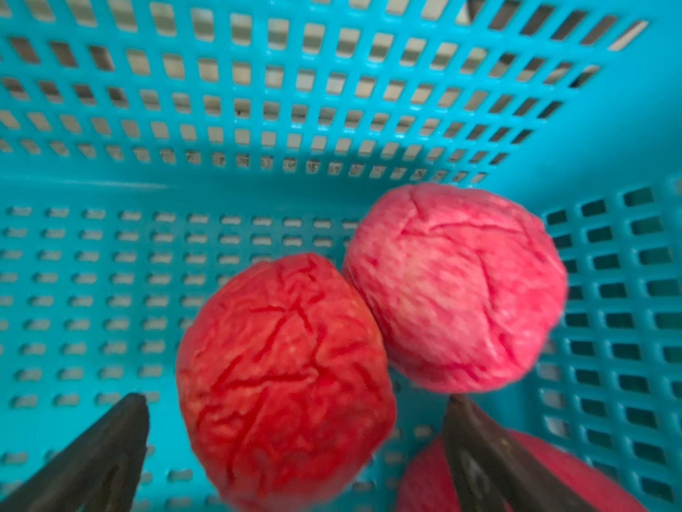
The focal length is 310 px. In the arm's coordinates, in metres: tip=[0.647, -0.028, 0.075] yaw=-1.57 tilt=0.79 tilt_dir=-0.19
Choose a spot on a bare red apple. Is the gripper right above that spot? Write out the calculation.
Bare red apple: at (286, 380)
Going straight down, the gripper lands at: (296, 408)
Gap right in the picture: about -0.006 m
Gap up in the picture: about 0.010 m
Picture right, in the arm's axes = (cos(yaw), sin(yaw)) = (cos(-1.57), sin(-1.57)) = (0.001, -1.000)
Picture up, in the arm's axes = (-sin(yaw), cos(yaw)) = (1.000, 0.001)
Move = gap right * picture right + gap up * picture up = -0.006 * (0.001, -1.000) + 0.010 * (1.000, 0.001) = (0.010, 0.006) m
New position = tip + move = (0.647, -0.028) + (0.010, 0.006) = (0.657, -0.022) m
Distance to move = sqrt(0.010^2 + 0.006^2) = 0.012 m
Lined up (within 0.02 m)? 0.012 < 0.02, so yes
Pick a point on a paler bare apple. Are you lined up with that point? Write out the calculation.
Paler bare apple: at (452, 289)
Going straight down, the gripper lands at: (296, 408)
Gap right in the picture: about 0.042 m
Gap up in the picture: about 0.032 m
Picture right, in the arm's axes = (cos(yaw), sin(yaw)) = (cos(-1.57), sin(-1.57)) = (0.001, -1.000)
Picture up, in the arm's axes = (-sin(yaw), cos(yaw)) = (1.000, 0.001)
Move = gap right * picture right + gap up * picture up = 0.042 * (0.001, -1.000) + 0.032 * (1.000, 0.001) = (0.032, -0.042) m
New position = tip + move = (0.647, -0.028) + (0.032, -0.042) = (0.679, -0.070) m
Distance to move = sqrt(0.032^2 + (-0.042)^2) = 0.053 m
Lined up (within 0.02 m)? 0.053 >= 0.02, so no
